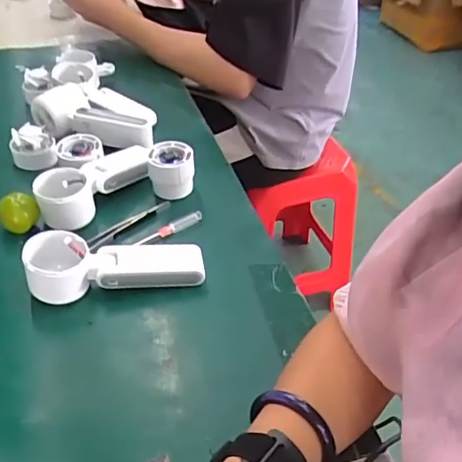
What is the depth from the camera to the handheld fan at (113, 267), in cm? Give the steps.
Edge pixels: (24, 273), (200, 248)
Actual size across the view ~ 17.5 cm
Size in pixels = sqrt((200 - 24)**2 + (273 - 248)**2) = 178 px
Focal length ~ 510 px
Distance from the camera = focal length * actual size / size in pixels = 510 * 17.5 / 178 = 50.1 cm
